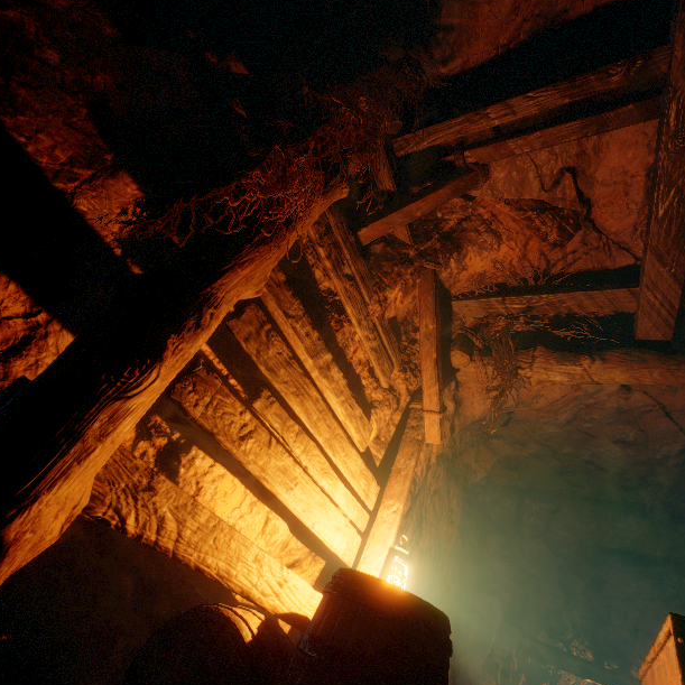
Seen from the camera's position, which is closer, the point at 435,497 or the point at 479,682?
the point at 435,497

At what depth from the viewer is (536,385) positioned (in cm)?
392

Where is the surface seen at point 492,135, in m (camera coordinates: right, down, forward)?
(1.30, -1.79, 3.09)

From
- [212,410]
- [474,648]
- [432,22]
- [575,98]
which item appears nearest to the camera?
[212,410]

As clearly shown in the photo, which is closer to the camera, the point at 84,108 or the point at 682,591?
the point at 84,108

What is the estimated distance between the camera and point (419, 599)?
1.63m

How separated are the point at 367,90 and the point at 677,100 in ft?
6.49

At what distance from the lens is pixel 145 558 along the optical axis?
210 cm

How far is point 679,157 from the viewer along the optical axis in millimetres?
2466

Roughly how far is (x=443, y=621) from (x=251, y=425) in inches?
53.0

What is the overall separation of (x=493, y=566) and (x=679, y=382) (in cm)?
764

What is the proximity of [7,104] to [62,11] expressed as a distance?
57 centimetres

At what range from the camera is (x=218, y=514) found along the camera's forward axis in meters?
2.41

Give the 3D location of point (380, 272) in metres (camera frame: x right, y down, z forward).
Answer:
(0.37, -0.67, 3.43)

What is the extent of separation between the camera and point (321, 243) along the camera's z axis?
269 centimetres

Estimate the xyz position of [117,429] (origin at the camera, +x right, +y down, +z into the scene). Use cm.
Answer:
(-73, 28, 117)

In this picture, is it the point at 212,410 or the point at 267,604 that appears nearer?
the point at 212,410

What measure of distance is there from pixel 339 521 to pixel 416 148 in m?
3.20

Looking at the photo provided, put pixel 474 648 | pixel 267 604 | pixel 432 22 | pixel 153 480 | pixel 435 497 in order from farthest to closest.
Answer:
pixel 474 648
pixel 435 497
pixel 432 22
pixel 267 604
pixel 153 480

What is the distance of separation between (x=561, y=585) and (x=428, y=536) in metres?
5.77

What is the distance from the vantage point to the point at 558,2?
2.46 meters

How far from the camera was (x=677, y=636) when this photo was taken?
1.68 metres

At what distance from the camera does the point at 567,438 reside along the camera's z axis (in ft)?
18.8
